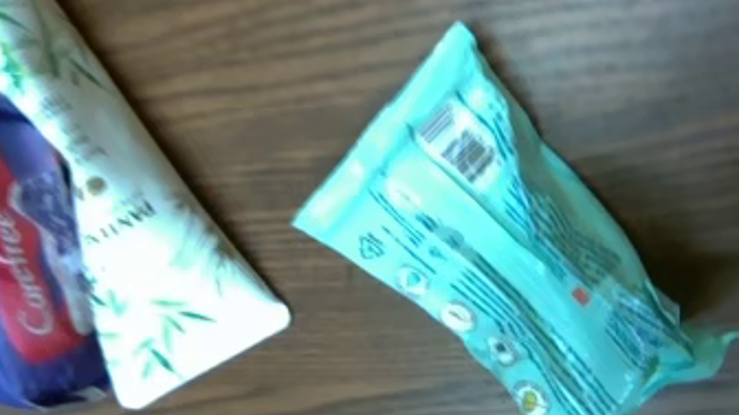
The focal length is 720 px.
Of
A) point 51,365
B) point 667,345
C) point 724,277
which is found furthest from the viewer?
point 51,365

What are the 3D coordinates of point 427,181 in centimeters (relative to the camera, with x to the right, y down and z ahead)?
(1.8, -0.8, 22.5)

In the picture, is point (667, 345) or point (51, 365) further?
point (51, 365)

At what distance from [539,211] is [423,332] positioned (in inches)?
3.02

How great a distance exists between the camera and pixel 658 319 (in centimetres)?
20.3

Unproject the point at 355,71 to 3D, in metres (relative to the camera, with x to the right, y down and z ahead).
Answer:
(-0.005, -0.048, 0.253)

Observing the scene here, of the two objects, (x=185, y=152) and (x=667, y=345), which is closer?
(x=667, y=345)

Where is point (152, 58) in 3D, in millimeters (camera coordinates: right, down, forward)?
(-88, -60, 283)

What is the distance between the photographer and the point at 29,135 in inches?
10.77

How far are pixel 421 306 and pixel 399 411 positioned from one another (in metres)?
0.05

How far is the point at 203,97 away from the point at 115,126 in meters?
0.04

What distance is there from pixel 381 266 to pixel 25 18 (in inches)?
6.43

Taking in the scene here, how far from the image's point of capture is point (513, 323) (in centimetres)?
22.2

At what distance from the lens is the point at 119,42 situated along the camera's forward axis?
28.7 centimetres

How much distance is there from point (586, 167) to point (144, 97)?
174 millimetres

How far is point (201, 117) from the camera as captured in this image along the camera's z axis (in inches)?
11.08

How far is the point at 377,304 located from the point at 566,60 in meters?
0.11

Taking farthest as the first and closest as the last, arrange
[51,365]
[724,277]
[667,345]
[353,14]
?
[51,365], [353,14], [724,277], [667,345]

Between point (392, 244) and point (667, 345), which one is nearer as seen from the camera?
point (667, 345)

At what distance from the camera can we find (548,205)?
0.709 feet

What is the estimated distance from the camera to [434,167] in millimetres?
224

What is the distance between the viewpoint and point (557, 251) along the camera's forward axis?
209 mm

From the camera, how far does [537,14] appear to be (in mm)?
227
